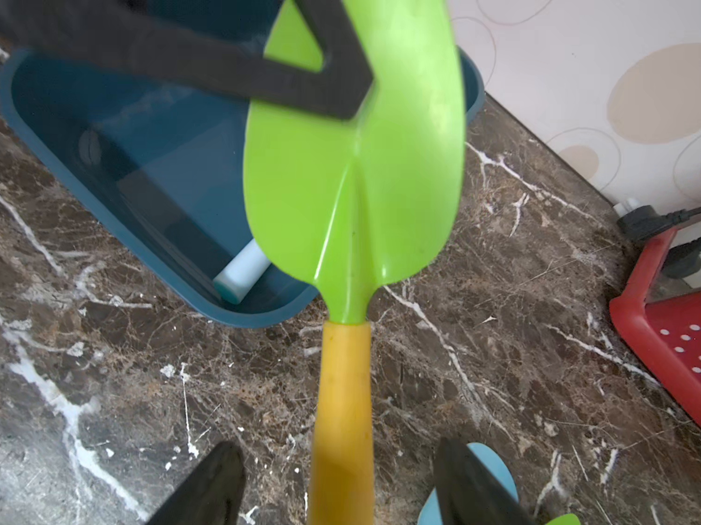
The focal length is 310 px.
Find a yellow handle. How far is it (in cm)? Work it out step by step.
Position in the image: (342, 472)
Edge pixels: (313, 439), (372, 441)
Size in pixels = sqrt((372 - 313)^2 + (441 - 439)^2) = 59 px
True size: about 1.8 cm
Depth = focal length * true size / size in pixels = 310 * 1.8 / 59 = 9.5 cm
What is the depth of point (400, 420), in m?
0.268
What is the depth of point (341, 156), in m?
0.103
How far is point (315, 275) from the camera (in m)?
0.111
